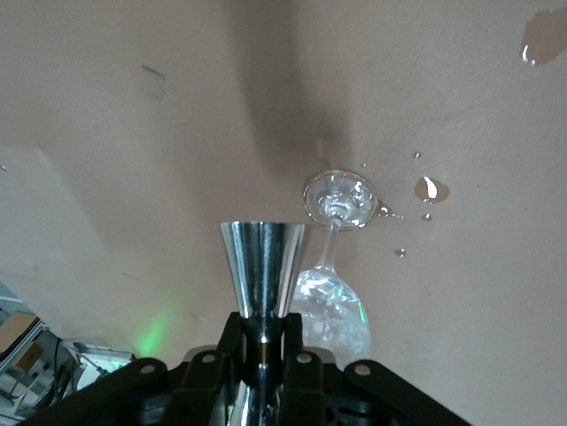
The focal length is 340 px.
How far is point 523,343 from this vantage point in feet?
1.270

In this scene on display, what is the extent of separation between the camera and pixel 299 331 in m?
0.143

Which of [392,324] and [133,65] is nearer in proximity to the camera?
[133,65]

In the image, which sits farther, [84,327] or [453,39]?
[84,327]

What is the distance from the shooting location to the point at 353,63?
23.6 centimetres

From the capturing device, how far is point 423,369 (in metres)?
0.478

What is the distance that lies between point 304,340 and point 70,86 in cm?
29.7

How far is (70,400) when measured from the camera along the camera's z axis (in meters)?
0.096

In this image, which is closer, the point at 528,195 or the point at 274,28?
the point at 274,28

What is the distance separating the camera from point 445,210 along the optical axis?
0.973 feet

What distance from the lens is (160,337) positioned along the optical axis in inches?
24.65

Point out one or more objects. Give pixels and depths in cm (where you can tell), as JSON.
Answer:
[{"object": "jigger", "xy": [262, 276], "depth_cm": 13.3}, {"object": "glass", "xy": [330, 301]}]

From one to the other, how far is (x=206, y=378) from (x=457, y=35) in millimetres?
233

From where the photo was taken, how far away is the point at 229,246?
0.138 metres

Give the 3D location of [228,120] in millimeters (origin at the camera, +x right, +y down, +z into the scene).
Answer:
(-49, -82, 290)

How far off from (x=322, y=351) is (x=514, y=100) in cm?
21.1

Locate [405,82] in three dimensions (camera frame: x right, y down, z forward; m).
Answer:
(0.082, -0.093, 0.235)

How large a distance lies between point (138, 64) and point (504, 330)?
45.4 cm
